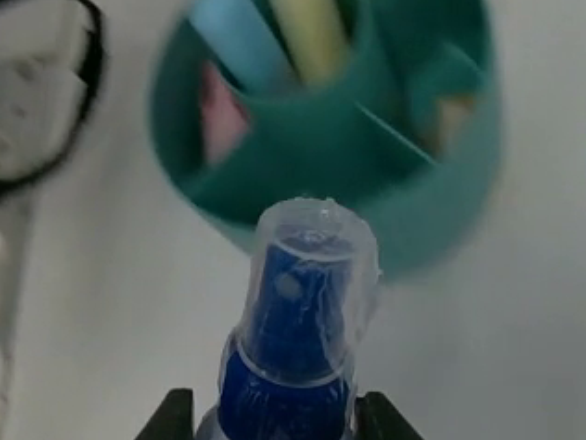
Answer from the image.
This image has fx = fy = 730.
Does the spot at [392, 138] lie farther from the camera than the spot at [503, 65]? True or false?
False.
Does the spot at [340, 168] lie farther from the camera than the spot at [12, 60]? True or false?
False.
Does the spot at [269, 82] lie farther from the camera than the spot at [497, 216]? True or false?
False.
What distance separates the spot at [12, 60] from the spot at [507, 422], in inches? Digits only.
15.2
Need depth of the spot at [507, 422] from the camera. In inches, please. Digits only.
12.3
